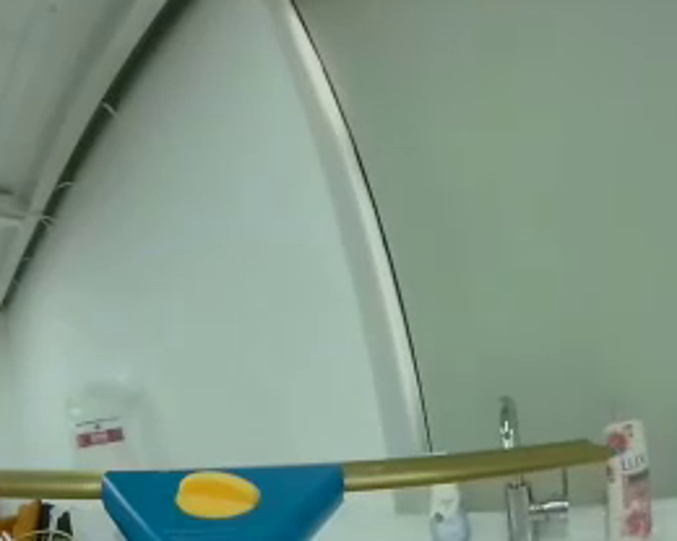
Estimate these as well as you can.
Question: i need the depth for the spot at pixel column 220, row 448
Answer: 1078 mm

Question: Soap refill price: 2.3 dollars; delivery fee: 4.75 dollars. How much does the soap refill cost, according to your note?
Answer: 2.3 dollars

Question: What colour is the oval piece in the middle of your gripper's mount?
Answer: It is yellow.

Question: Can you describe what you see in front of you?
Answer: I see a pale, plain wall area with a long curved edge running down it and a greenish-grey surface to the right. Along the bottom are a metal tap, a couple of bottles and part of my own gripper, and a clear bag or container with a red label is at the lower left.

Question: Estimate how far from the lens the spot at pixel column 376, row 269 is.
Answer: 998 mm

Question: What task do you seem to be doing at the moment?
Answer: I can't tell what the task is from this view, though I seem to be near a sink with a tap and bottles.

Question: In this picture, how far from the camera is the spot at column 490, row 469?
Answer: 143 mm

